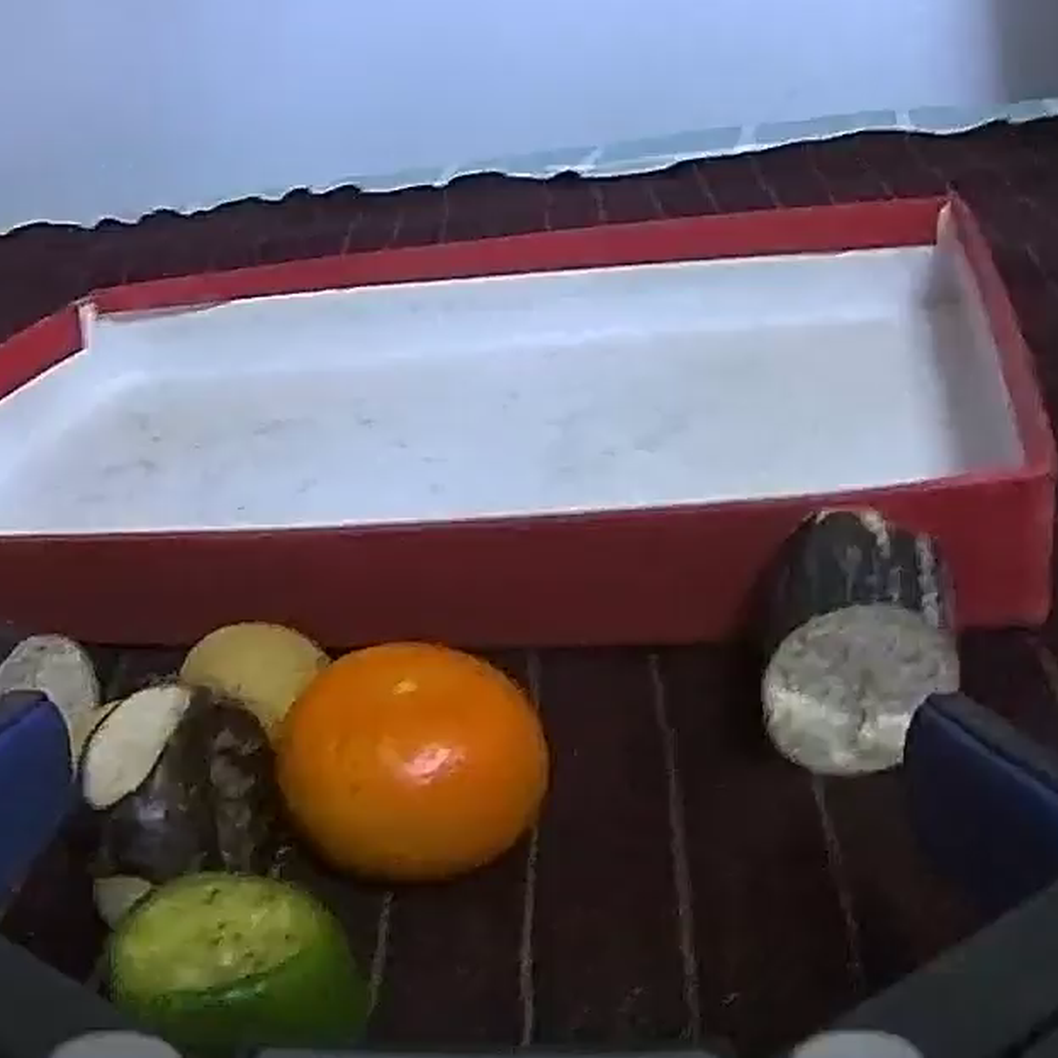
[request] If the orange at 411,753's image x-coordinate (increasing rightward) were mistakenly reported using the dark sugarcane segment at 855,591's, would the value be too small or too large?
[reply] too large
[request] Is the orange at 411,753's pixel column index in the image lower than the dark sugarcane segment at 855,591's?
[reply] yes
